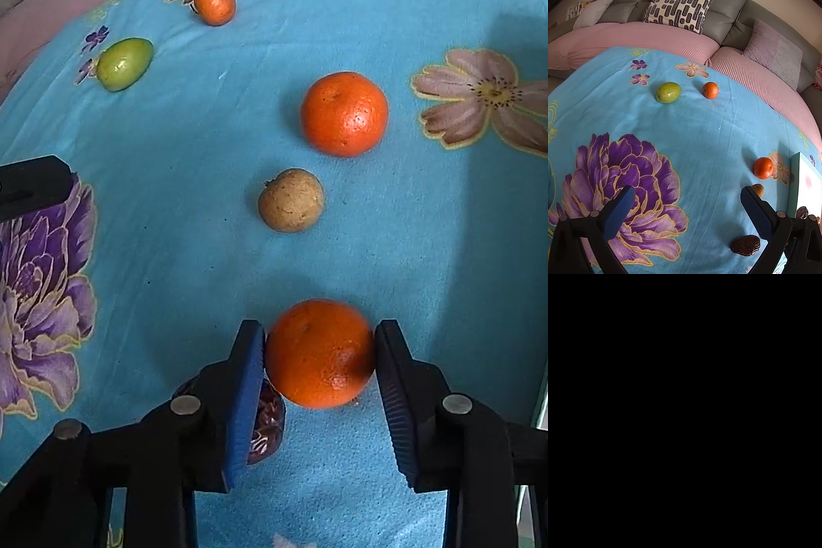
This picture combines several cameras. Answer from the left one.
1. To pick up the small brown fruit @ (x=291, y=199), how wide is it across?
around 2.7 cm
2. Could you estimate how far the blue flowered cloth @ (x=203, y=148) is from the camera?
around 20.8 cm
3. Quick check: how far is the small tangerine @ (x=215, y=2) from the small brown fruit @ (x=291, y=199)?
around 20.5 cm
